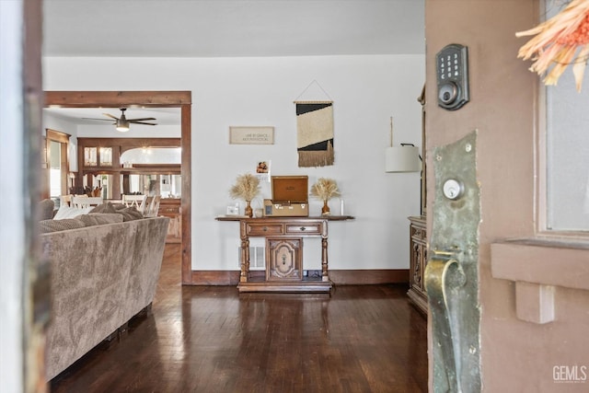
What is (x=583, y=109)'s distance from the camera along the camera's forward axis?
74 centimetres

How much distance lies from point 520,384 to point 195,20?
13.0 ft

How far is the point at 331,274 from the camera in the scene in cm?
467

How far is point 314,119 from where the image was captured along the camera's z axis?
4.69 meters

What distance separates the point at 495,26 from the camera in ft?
2.61

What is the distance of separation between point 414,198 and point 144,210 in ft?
14.8

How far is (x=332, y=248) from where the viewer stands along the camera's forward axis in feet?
15.4

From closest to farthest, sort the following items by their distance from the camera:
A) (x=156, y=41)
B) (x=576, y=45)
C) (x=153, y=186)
(x=576, y=45) < (x=156, y=41) < (x=153, y=186)

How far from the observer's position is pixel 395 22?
3824 mm

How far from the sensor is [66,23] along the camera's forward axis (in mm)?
3822

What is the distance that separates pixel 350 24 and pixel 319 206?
208 cm

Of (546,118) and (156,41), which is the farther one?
(156,41)

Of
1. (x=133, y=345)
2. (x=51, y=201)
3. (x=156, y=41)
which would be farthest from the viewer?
(x=156, y=41)

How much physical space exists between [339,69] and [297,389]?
3797 mm

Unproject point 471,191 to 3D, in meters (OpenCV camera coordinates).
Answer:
(0.38, -0.01, 0.81)

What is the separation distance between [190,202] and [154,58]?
73.4 inches

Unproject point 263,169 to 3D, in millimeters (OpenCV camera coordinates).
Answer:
(-386, -334, 4695)

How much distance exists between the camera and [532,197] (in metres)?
0.76

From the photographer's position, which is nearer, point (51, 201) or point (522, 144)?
point (522, 144)

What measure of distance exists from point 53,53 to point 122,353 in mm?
3943

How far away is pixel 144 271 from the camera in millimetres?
3229

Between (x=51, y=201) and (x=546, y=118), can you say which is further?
(x=51, y=201)

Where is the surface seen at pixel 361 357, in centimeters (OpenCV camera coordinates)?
(44, 106, 248)
